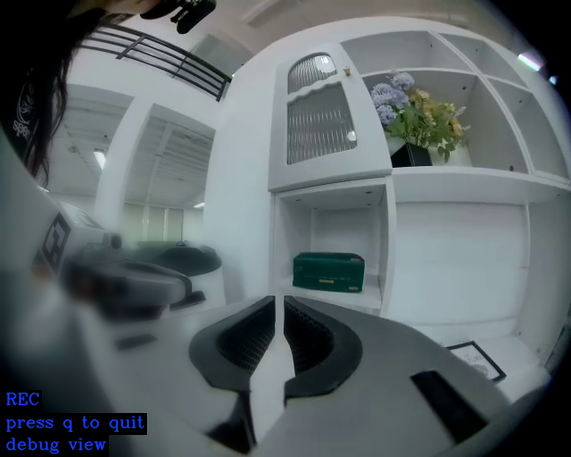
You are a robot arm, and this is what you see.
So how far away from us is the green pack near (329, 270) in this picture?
280 millimetres
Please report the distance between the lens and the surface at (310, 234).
534 millimetres
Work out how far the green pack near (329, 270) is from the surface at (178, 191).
5064 millimetres
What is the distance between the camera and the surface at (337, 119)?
267 millimetres
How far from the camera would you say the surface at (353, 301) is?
241 millimetres
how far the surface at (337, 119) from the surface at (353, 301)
417 millimetres
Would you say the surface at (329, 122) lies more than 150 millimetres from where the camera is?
yes
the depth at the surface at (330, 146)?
276 millimetres
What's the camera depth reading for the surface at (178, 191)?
3648 millimetres
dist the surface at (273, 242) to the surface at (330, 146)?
283 millimetres
